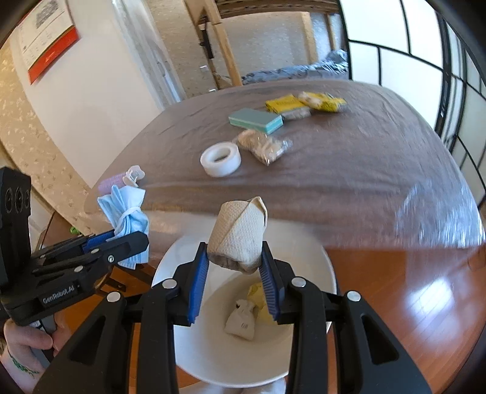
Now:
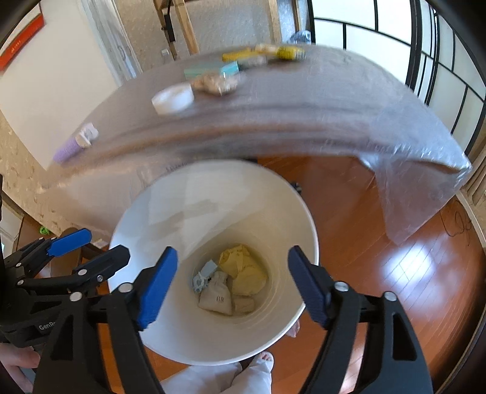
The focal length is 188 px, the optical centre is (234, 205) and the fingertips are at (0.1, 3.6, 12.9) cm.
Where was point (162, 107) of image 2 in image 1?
[211, 169]
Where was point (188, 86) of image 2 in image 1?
[235, 146]
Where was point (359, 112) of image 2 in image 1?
[392, 195]
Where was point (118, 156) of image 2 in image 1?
[168, 212]
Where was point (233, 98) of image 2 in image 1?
[279, 169]
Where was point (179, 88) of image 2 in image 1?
[226, 147]
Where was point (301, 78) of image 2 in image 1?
[343, 143]
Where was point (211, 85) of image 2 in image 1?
[257, 149]
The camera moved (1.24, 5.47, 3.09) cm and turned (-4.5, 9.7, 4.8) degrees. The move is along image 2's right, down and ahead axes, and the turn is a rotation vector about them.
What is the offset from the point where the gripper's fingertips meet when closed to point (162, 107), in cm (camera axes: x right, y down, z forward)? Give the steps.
Match in image 1: (211, 169)
Lens distortion: too large to triangulate
Depth ~ 18.2 cm
Right of the camera ~ -8.2 cm
Down from the camera ~ -11.3 cm
Offset = (right, down, depth) - fingertips = (-8.2, -11.3, 18.2) - (0.1, 3.6, 12.9) = (-8.3, -14.9, 5.3) cm
Would the fingertips close on that exact spot? no
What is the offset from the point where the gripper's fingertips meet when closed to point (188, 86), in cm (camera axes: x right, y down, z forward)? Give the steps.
Match in image 1: (235, 146)
Lens distortion: too large to triangulate
Depth ~ 18.8 cm
Right of the camera ~ -5.5 cm
Down from the camera ~ -14.4 cm
Offset = (right, down, depth) - fingertips = (-5.5, -14.4, 18.8) - (0.1, 3.6, 12.9) = (-5.6, -18.0, 5.9) cm
Would the fingertips close on that exact spot? no
